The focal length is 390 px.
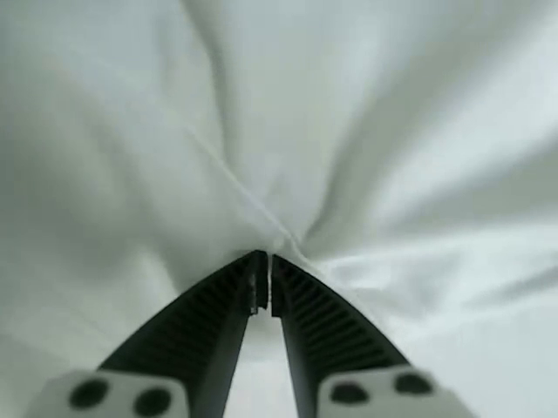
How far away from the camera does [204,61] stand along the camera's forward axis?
0.099 metres

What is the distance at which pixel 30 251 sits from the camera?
0.126 m

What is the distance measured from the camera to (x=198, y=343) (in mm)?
91

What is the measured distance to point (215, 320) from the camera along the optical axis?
0.326ft

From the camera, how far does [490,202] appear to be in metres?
0.114

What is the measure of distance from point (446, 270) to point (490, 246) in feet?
0.048

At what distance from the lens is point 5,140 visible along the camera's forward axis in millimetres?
110

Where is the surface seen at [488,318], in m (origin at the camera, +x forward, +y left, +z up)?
(0.132, -0.067, -0.036)

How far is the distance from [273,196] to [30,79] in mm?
71

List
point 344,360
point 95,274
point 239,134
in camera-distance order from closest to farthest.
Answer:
1. point 344,360
2. point 239,134
3. point 95,274

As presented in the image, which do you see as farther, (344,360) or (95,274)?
(95,274)

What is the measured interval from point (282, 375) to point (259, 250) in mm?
54

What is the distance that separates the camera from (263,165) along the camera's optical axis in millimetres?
112

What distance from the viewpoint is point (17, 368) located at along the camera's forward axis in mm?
150

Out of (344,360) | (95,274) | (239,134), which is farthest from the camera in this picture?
(95,274)

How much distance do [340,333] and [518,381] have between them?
92mm

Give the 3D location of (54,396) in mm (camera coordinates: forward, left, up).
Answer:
(71, 42, -34)

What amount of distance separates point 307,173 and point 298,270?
1.20 inches

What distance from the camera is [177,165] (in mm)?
113

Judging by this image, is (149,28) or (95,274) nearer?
(149,28)

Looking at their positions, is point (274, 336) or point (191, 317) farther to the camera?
point (274, 336)

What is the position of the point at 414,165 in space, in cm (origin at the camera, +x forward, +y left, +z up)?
(11.0, -3.5, 1.2)

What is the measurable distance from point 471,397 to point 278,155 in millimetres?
118
